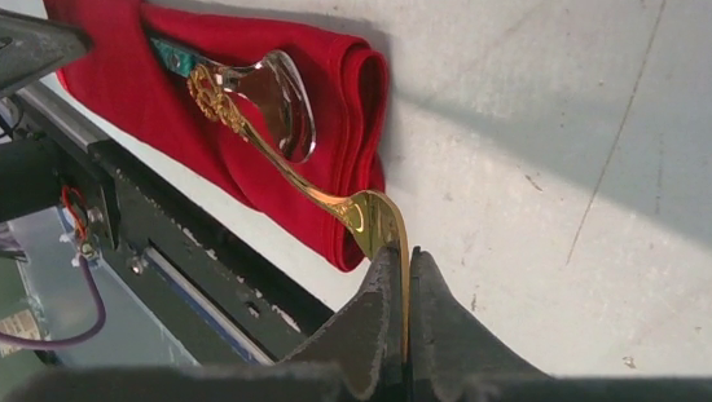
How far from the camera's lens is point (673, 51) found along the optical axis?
127 millimetres

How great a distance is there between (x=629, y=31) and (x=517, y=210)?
0.215 feet

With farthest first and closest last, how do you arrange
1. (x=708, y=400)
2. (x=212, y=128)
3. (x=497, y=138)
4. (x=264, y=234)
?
(x=264, y=234) → (x=212, y=128) → (x=497, y=138) → (x=708, y=400)

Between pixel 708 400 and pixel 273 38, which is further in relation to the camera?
pixel 273 38

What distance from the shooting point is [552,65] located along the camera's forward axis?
152 mm

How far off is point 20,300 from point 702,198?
3.110ft

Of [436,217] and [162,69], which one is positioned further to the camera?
[162,69]

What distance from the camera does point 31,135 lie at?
505 mm

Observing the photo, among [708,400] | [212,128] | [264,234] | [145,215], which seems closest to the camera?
[708,400]

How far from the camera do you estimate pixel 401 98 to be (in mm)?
198

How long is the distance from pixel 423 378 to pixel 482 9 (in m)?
0.126

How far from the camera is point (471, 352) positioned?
80 mm

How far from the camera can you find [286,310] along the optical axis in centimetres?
31.6

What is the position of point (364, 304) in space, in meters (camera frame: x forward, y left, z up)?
(0.103, -0.002, -0.019)

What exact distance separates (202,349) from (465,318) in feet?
1.177

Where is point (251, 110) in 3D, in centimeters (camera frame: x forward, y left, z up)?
(23.1, 4.1, 3.7)

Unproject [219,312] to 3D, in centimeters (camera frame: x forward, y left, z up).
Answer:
(38.4, 9.0, -7.4)

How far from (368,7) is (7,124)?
1.561 ft

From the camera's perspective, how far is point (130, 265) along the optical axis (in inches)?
17.99

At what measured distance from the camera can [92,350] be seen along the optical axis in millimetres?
692

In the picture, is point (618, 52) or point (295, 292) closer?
point (618, 52)

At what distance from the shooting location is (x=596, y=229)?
0.520ft

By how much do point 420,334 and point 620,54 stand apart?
0.096 meters
